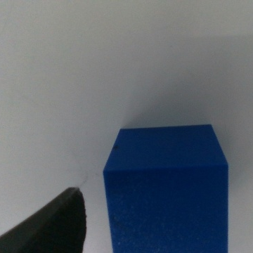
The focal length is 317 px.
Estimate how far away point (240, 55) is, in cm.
16.1
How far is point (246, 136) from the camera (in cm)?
17.6
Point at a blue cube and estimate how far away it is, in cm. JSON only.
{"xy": [167, 186], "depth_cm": 13.7}
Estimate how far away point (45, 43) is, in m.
0.167
